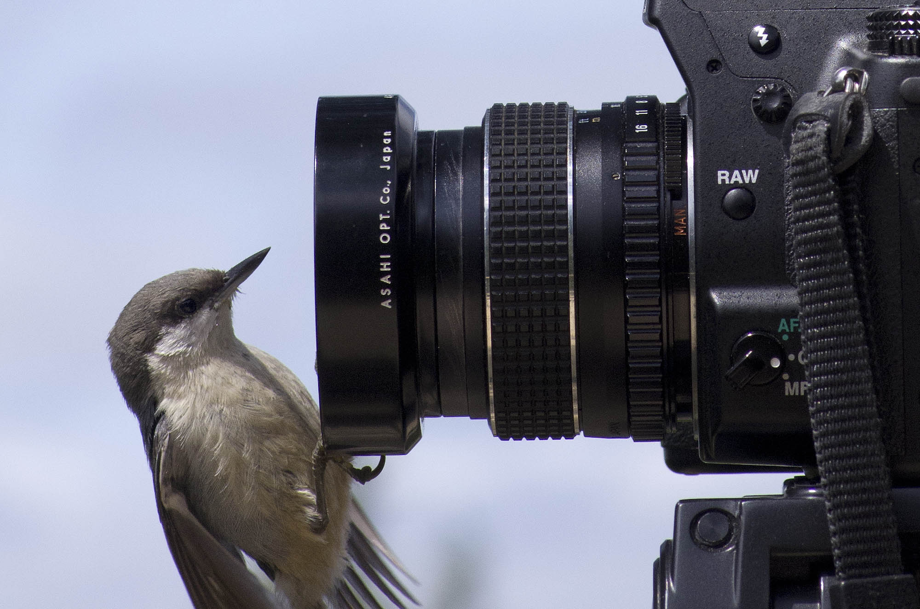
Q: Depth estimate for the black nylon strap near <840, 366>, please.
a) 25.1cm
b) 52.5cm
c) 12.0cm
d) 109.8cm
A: a
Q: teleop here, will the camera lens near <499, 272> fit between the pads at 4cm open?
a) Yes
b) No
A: b
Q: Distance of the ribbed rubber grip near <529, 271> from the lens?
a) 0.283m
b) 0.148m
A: a
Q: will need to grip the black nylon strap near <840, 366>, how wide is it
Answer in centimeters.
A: 1.1cm.
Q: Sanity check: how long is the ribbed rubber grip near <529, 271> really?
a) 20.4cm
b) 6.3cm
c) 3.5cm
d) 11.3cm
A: b
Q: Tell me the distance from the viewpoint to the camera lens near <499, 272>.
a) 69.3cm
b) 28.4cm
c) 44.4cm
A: b
